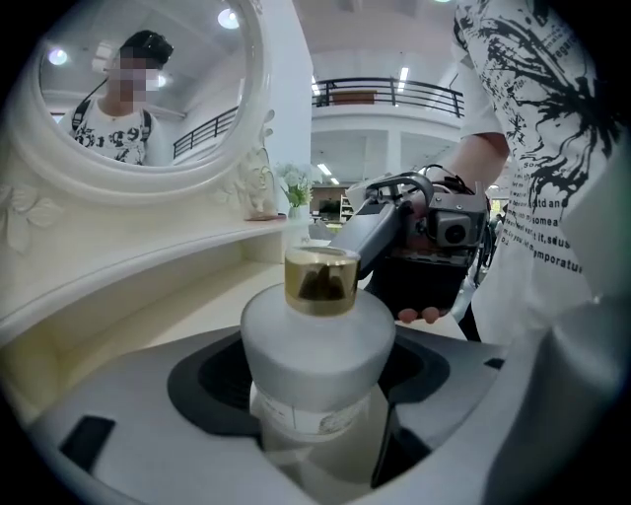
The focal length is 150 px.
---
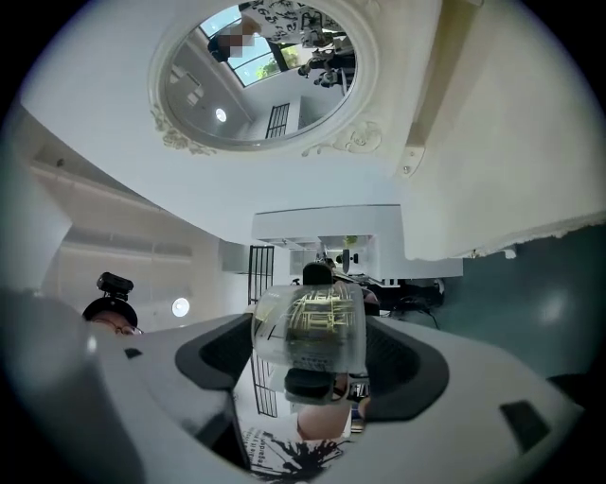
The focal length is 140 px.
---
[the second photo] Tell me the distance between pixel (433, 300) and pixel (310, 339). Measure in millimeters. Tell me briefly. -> Somewhere around 1643 millimetres.
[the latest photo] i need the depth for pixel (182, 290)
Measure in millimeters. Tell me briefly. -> 3160 millimetres, roughly.
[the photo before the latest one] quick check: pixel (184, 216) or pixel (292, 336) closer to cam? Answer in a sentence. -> It's pixel (292, 336).
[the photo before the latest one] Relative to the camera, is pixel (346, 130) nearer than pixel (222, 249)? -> No.
